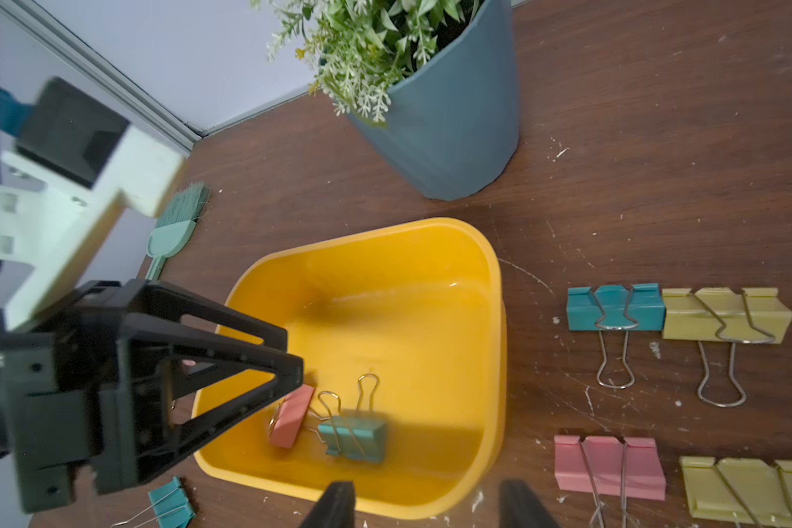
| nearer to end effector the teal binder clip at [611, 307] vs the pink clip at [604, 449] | the pink clip |
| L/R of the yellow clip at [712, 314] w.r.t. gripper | right |
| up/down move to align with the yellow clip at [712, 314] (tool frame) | 0.5 cm up |
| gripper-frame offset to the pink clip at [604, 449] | 10.6 cm right, 6.4 cm down and 7.7 cm forward |
